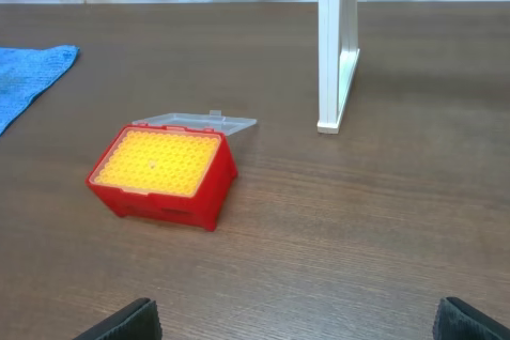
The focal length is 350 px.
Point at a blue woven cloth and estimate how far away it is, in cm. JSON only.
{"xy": [26, 70], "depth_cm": 59.8}
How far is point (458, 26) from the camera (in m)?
0.533
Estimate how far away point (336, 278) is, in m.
0.318
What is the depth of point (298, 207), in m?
0.368
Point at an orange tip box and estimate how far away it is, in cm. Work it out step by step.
Pixel: (161, 176)
Opposite edges: (97, 162), (230, 183)
Span in the image = √((230 - 97)² + (183 - 162)²) = 135 px
True span ≈ 13.5 cm
Depth = focal length · true span / span in the image = 350 · 13.5 / 135 = 35.0 cm
